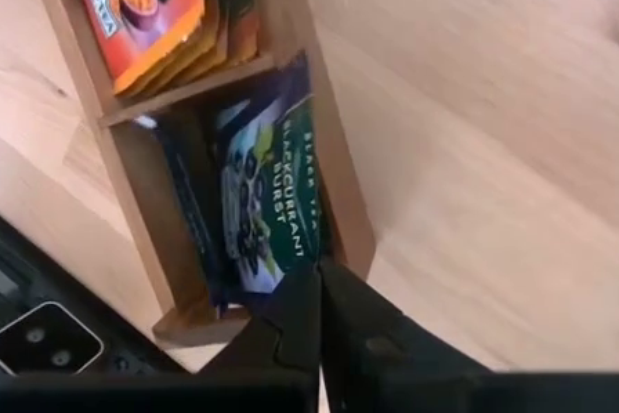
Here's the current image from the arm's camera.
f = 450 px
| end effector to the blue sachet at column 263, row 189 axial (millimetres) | 35 |
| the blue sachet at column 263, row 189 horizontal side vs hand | left |
